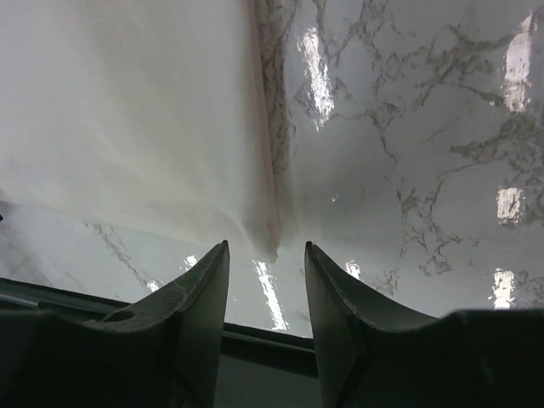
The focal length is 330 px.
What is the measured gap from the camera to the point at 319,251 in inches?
5.27

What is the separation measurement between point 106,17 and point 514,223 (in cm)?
18.2

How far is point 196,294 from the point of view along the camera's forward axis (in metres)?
0.089

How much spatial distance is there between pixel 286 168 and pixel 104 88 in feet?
0.313

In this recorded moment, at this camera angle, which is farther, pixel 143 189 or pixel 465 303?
pixel 143 189

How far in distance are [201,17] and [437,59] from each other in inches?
3.33

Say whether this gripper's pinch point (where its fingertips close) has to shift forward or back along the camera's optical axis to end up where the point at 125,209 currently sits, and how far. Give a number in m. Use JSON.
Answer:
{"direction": "forward", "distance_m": 0.039}

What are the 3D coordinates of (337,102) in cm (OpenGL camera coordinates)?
(2.5, 3.9, -12.5)

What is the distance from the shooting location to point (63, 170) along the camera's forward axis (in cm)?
19.7

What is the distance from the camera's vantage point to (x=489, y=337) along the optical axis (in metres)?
0.033

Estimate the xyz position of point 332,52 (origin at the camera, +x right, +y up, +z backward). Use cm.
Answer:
(2.2, 5.4, -11.7)

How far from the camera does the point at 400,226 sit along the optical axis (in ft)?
0.456

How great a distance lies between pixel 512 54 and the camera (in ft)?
0.317

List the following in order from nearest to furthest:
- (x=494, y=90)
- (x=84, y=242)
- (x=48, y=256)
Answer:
1. (x=494, y=90)
2. (x=84, y=242)
3. (x=48, y=256)

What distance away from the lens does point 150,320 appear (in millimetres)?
68

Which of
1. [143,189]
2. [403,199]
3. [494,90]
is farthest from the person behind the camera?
[143,189]

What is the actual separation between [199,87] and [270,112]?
32 millimetres

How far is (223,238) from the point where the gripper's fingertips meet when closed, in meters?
0.035

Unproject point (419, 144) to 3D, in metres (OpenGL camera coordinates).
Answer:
(0.054, 0.022, -0.120)

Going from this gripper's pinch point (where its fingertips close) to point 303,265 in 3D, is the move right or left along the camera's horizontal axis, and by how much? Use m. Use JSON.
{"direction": "right", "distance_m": 0.019}

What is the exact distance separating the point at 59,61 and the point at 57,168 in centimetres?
6.6

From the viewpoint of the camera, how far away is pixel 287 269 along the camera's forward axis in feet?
0.589

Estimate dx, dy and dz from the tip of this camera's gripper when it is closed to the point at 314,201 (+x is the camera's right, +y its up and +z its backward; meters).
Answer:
(0.022, 0.022, -0.002)

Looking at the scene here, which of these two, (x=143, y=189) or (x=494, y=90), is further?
(x=143, y=189)

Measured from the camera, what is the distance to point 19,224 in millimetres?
298

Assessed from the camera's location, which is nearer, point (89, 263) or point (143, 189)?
point (143, 189)

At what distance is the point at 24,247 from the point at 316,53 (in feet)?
1.113
